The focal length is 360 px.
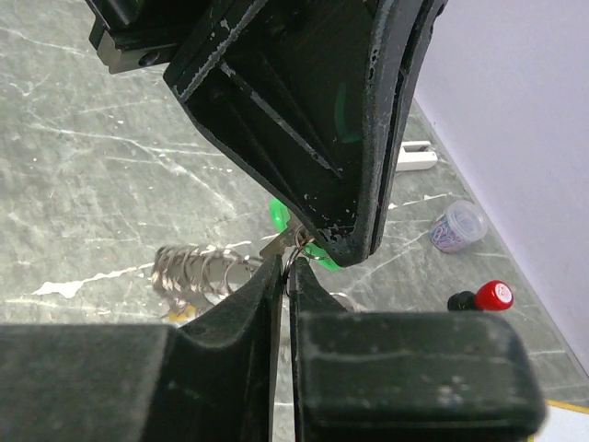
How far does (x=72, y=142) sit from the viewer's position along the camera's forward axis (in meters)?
0.41

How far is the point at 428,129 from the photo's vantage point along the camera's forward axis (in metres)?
0.65

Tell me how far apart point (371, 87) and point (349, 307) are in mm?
372

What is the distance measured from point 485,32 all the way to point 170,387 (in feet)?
2.20

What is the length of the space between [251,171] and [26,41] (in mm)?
511

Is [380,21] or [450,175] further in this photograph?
[450,175]

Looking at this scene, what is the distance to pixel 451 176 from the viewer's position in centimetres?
60.5

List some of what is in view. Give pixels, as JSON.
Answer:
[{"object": "keyring", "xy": [198, 269]}, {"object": "green key", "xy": [279, 215]}]

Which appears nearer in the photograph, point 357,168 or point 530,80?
point 357,168

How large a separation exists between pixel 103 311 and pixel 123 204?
0.385ft

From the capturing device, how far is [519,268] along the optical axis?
559mm

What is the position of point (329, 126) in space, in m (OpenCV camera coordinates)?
(0.008, -0.027, 0.105)

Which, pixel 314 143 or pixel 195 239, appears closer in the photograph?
pixel 314 143

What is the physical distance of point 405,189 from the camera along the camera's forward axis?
21.79 inches

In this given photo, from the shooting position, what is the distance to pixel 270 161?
0.407ft

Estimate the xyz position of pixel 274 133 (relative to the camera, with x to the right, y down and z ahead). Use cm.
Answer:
(-0.9, -2.7, 11.7)

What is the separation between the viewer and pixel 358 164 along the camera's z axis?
106mm

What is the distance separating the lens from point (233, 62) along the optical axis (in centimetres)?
9.8
